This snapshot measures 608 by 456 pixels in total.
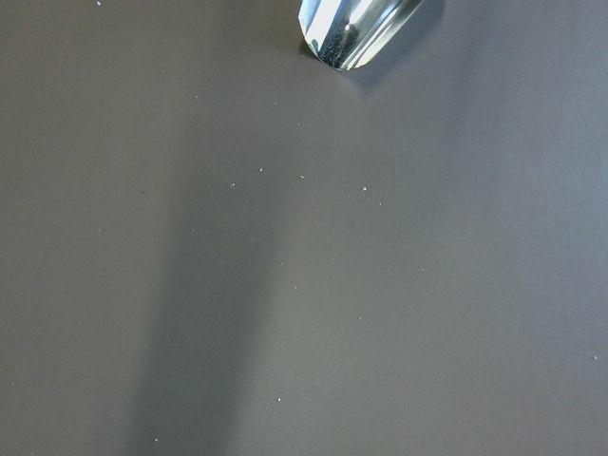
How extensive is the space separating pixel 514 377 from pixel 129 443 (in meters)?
0.327

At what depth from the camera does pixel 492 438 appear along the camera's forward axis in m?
0.354

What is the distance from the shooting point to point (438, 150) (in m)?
0.355

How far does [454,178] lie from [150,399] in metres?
0.316

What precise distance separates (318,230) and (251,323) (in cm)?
9.7

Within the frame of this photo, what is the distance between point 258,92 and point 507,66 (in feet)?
0.661

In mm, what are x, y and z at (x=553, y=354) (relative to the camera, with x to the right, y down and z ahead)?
(198, 102, 349)

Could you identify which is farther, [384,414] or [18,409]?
[18,409]

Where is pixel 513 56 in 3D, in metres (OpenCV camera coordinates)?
(0.166, -0.136, 0.349)

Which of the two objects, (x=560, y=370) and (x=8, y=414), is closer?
(x=560, y=370)

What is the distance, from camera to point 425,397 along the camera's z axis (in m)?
0.358

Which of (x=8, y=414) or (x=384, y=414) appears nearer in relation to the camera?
(x=384, y=414)

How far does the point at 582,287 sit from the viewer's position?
34.7 centimetres

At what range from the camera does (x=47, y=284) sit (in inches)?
15.07

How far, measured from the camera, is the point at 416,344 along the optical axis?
358 mm

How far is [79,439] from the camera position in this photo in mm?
382

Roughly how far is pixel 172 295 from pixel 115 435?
0.434ft

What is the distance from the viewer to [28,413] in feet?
1.265

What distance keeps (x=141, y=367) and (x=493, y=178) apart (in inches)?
13.13

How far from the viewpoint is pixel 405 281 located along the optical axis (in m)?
0.358

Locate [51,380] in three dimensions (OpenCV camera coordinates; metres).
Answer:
(-0.222, 0.135, 0.384)
